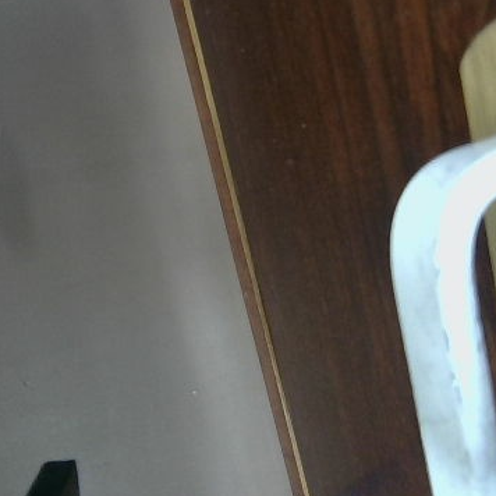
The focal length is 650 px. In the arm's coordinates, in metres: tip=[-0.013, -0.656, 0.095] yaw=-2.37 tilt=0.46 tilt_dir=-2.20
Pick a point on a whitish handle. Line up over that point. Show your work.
Whitish handle: at (453, 361)
Going straight down, the gripper lands at: (145, 382)
Error right in the image ≈ 0.004 m
Error up in the image ≈ 0.038 m
Image right, in the arm's axes = (cos(yaw), sin(yaw)) = (cos(-2.37), sin(-2.37)) = (-0.717, -0.697)
Image up, in the arm's axes = (-sin(yaw), cos(yaw)) = (0.697, -0.717)
Move = error right × image right + error up × image up = 0.004 × (-0.717, -0.697) + 0.038 × (0.697, -0.717) = (0.024, -0.030) m
Target = tip + move = (-0.013, -0.656) + (0.024, -0.030) = (0.011, -0.686) m
Distance to move = √(0.024² + (-0.030)²) = 0.038 m
Lined up before moving (within 0.02 m)? 0.038 ≥ 0.02, so no
